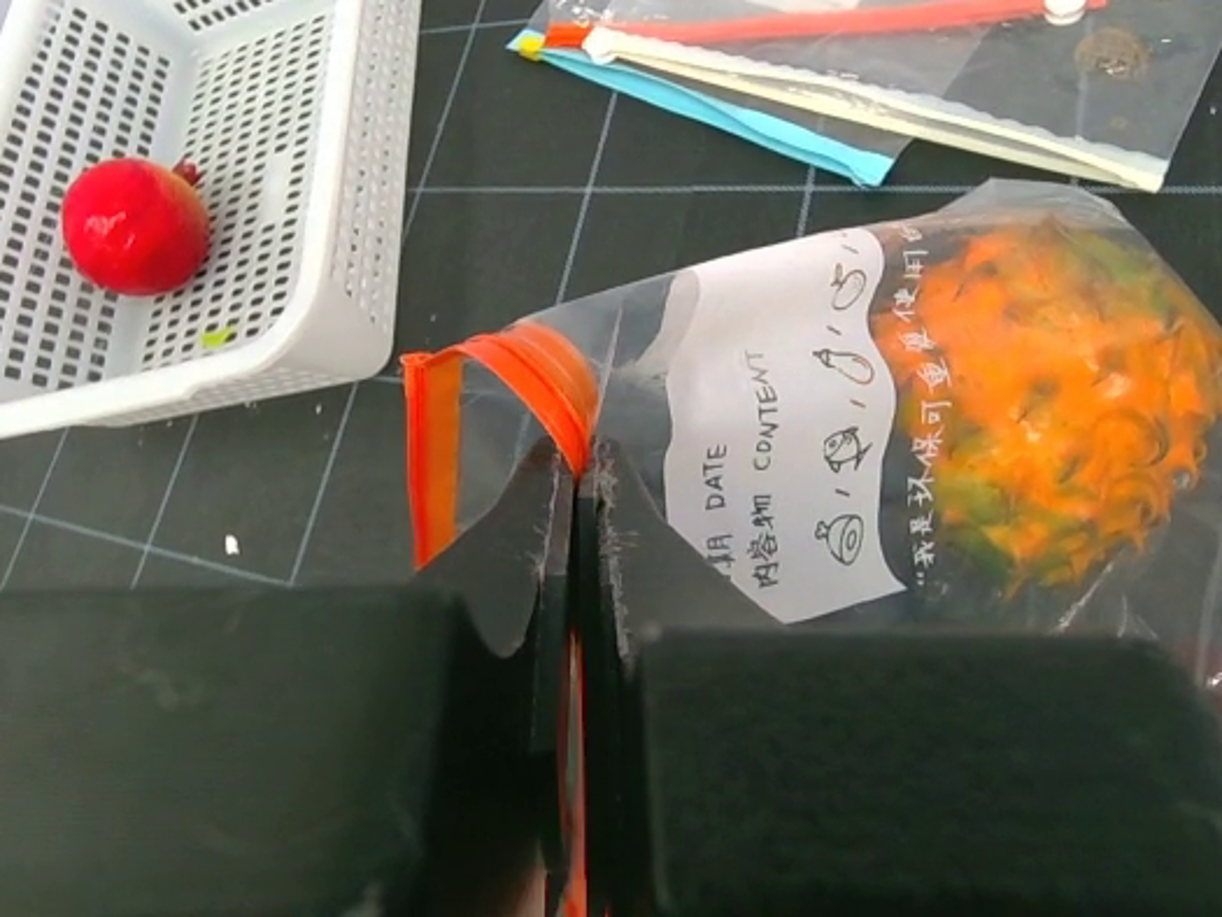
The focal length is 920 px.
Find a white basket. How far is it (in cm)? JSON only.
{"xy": [347, 126], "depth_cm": 39.3}
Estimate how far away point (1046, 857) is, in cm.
2.9
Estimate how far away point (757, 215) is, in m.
0.405
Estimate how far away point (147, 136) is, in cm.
58.3
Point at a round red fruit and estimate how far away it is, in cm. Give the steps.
Location: (136, 224)
Edges: (136, 159), (136, 296)
Apparent size = 296 - 159 = 137 px
Actual size ≈ 7.5 cm
Distance from the camera = focal length × actual size / apparent size = 920 × 7.5 / 137 = 50.4 cm
